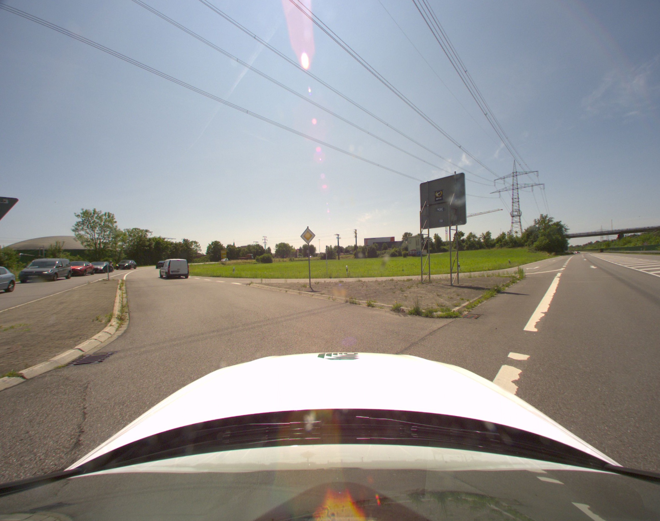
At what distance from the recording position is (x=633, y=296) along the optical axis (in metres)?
7.72

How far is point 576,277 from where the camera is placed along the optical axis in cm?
1407

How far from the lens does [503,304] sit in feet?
24.5

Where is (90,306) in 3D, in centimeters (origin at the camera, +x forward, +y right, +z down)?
(822, -811, 158)

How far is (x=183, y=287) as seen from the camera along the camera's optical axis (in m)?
14.7

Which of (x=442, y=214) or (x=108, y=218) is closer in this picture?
(x=442, y=214)

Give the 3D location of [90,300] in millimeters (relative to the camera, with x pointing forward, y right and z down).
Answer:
(9560, -9439, 1585)

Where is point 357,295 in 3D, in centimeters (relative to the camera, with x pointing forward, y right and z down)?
(934, 85, 135)

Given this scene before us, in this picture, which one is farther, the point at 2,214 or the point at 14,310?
the point at 14,310

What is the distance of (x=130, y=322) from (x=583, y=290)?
14980 mm

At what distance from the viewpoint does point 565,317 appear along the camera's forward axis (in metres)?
5.59

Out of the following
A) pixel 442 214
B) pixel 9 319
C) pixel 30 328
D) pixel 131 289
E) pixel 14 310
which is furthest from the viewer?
pixel 131 289

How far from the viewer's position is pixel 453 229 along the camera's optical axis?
39.2 feet

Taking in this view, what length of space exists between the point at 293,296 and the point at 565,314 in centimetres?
846

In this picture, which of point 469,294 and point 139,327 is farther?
point 469,294

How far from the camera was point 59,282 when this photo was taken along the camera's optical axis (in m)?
19.3

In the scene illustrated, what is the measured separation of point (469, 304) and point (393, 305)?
7.44 ft

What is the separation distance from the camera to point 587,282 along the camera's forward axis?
11.6 m

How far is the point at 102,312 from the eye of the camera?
24.0ft

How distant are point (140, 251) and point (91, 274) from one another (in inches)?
1399

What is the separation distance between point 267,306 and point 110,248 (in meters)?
54.4

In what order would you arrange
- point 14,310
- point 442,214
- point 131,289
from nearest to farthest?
point 14,310
point 442,214
point 131,289

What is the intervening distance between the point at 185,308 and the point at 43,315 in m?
3.39
